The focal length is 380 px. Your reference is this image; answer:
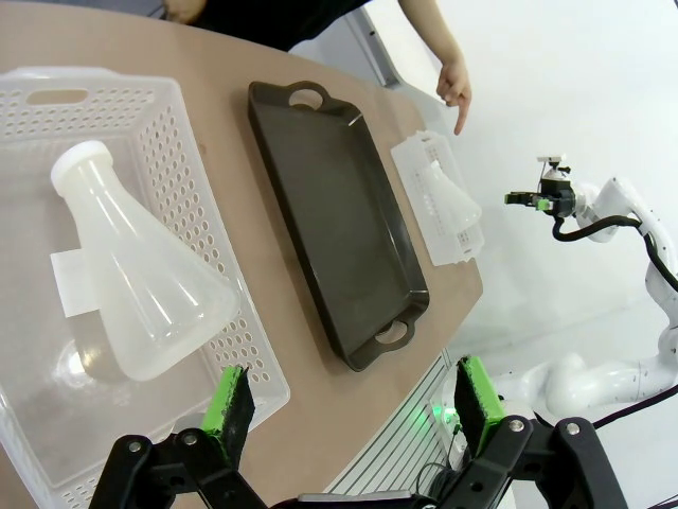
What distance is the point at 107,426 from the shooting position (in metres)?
0.236

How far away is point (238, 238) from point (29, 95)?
25.4 centimetres

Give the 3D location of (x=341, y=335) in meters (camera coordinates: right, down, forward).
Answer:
(0.004, 0.096, 0.484)

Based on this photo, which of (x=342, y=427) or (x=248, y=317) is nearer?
(x=248, y=317)

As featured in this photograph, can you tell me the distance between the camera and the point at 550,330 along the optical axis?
1.569 m

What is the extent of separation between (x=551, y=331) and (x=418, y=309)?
127.8cm

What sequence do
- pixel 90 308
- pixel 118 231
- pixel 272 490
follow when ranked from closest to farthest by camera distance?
pixel 118 231 → pixel 90 308 → pixel 272 490

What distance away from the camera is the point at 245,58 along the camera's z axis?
0.482 metres

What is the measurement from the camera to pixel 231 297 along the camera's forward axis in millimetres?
262

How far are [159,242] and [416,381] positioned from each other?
501mm

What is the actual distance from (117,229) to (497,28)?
1695 mm

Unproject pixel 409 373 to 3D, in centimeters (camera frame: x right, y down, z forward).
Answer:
(11.7, 18.7, 60.6)

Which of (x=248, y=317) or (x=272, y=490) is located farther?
(x=272, y=490)

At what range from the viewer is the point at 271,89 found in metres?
0.472

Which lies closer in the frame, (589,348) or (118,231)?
(118,231)

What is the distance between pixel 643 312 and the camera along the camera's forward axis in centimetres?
131.3

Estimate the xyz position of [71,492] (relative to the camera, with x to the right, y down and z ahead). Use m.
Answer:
(-0.189, 0.164, 0.187)

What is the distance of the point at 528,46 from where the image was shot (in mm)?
1300

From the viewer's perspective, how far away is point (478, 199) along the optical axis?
5.296ft

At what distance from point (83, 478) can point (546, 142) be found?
171.2 centimetres

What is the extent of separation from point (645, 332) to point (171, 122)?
1896 millimetres

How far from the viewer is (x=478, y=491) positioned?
0.072m

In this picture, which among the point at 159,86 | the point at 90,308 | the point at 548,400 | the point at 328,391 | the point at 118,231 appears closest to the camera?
the point at 118,231
